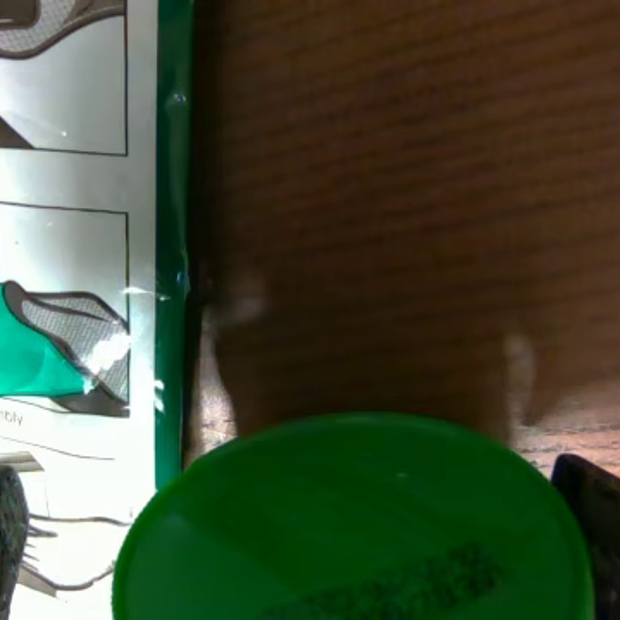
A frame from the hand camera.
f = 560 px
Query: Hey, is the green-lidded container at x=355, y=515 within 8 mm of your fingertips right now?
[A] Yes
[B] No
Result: [B] No
